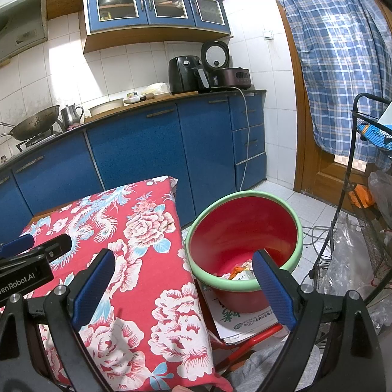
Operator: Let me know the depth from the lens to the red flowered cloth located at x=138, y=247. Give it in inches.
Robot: 12.9 inches
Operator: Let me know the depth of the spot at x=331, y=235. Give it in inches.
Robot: 21.5 inches
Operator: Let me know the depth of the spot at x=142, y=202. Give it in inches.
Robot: 18.7 inches
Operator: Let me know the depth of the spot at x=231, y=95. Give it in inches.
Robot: 41.1 inches
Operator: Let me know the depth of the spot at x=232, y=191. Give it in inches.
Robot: 53.3 inches
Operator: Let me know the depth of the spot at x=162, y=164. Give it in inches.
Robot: 36.9 inches
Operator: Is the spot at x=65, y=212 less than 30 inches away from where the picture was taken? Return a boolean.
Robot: True
